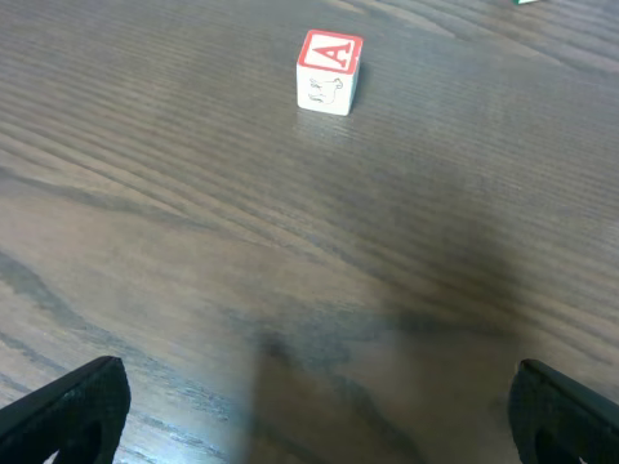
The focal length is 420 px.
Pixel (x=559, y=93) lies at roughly 25.0 centimetres from the camera.
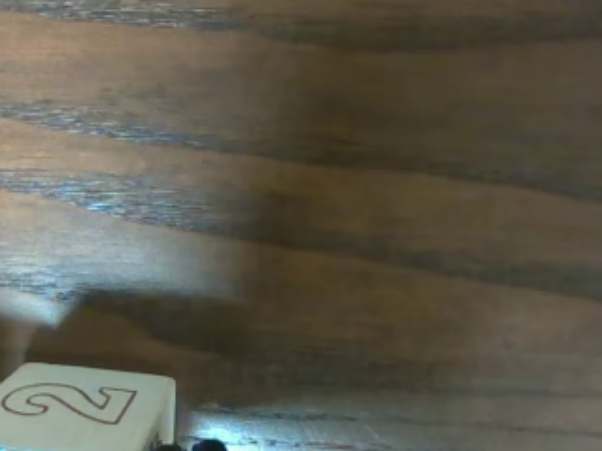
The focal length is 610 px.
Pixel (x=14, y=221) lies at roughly 10.1 centimetres from the camera.
